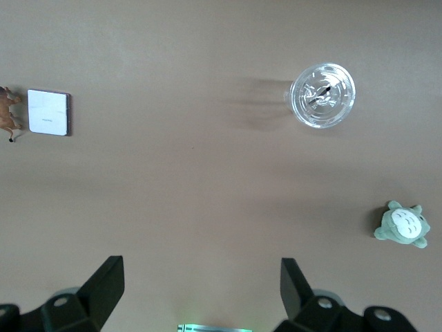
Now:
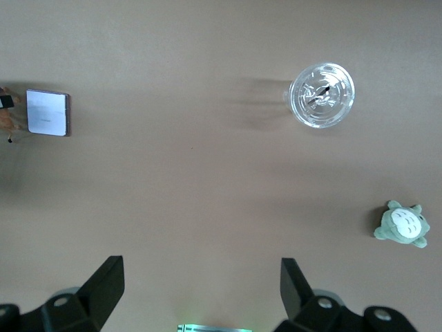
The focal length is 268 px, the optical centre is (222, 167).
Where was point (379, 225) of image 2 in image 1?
[379, 226]
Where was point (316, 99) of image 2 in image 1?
[317, 100]
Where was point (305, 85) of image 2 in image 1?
[306, 85]
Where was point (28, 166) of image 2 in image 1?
[29, 165]
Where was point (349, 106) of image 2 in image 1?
[349, 106]
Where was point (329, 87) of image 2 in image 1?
[330, 87]
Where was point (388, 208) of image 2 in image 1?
[388, 208]
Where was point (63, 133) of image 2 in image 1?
[64, 133]
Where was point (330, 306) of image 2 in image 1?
on the gripper
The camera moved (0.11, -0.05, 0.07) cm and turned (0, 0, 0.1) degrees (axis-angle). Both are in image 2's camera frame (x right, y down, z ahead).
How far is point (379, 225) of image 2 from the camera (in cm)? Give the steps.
In image 1: (379, 226)
Lens distortion: small
Without the rotation = (379, 226) rotated by (0, 0, -0.1) degrees = (379, 226)
Disparity in y = 226 - 225 = 1 px, too small to triangulate
Estimated depth ~ 61.9 cm
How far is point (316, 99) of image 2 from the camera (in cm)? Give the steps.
In image 1: (317, 100)
Lens distortion: small
Without the rotation = (317, 100) rotated by (0, 0, -0.1) degrees = (317, 100)
Disparity in x = 317 - 316 = 1 px, too small to triangulate
Estimated depth ~ 40.8 cm
